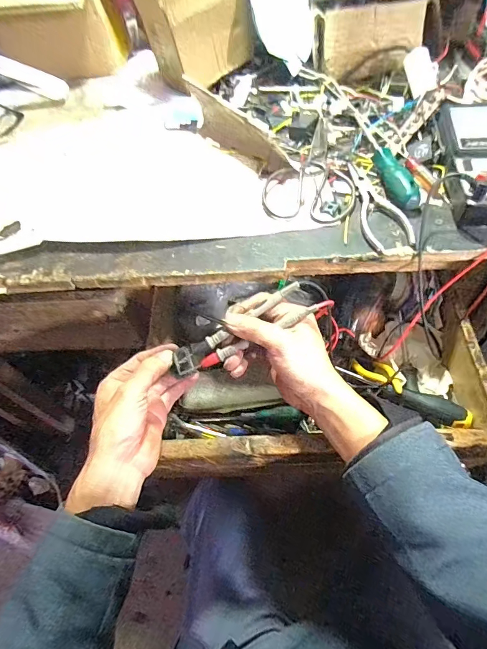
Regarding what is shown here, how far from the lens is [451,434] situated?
37.2 cm

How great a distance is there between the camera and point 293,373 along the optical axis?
1.131 feet

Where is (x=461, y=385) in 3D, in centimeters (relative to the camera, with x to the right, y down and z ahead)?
(25.9, 7.2, 44.2)

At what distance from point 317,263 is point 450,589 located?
305 mm

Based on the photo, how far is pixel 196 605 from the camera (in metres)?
0.52

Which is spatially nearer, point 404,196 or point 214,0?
point 404,196

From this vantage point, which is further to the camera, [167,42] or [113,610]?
[167,42]

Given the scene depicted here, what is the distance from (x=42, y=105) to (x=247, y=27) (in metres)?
0.38

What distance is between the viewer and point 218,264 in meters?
0.42

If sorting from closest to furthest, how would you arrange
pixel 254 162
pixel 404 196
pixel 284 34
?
pixel 404 196 < pixel 254 162 < pixel 284 34

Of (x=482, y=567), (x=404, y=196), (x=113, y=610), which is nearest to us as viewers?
(x=482, y=567)

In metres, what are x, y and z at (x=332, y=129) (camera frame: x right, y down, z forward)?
(0.128, -0.282, 0.534)

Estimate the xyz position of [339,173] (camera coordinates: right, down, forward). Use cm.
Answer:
(12.1, -19.0, 46.6)

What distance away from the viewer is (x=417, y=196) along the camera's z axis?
41.8 centimetres

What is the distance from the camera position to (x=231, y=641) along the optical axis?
44.9 cm

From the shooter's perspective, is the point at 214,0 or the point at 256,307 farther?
the point at 214,0

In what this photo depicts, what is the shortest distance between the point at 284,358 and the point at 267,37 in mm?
507

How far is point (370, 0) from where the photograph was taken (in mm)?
519

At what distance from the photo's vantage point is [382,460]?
0.32m

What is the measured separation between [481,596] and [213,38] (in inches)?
29.09

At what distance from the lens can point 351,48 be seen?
53.8cm

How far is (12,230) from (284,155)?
365 millimetres

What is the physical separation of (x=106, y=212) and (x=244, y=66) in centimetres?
35.1
